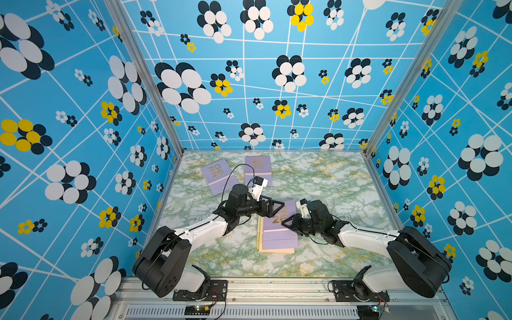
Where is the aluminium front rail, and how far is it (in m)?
(294, 299), 0.738 m
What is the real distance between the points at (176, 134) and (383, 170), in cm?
122.3
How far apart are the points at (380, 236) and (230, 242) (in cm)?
59.9
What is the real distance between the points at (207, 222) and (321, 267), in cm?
53.2
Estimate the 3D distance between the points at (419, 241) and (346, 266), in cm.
42.1
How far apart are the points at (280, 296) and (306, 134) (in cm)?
83.7
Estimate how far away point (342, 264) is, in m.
0.816
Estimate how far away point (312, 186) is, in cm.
106.6
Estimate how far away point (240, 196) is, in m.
0.663
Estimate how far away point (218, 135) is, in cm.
119.1
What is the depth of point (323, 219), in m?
0.691
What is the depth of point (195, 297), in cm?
68.6
